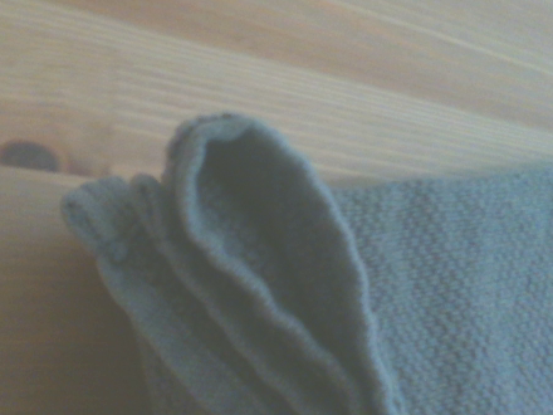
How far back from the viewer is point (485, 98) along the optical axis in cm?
38.1

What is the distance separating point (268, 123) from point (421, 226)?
72 mm

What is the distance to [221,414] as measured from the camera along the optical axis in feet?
0.691

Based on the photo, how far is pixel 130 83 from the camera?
260mm

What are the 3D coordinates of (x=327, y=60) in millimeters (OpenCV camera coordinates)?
(21, -62, 321)

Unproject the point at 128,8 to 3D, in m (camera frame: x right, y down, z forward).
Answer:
(-0.053, -0.071, 0.266)

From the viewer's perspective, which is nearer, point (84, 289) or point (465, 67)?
point (84, 289)

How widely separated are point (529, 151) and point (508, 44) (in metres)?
0.058

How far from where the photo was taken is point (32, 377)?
21.8cm

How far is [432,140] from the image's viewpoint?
1.147 feet

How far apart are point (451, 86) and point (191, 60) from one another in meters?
0.145

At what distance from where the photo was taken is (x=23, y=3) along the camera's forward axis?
24.2 centimetres

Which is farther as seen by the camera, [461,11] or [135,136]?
[461,11]

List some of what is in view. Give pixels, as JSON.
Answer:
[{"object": "pinched towel", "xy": [254, 286]}]

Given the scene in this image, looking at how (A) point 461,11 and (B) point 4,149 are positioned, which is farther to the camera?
(A) point 461,11

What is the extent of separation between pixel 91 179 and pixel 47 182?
0.049 ft

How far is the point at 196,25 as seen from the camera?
0.930 feet

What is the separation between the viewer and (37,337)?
222 mm
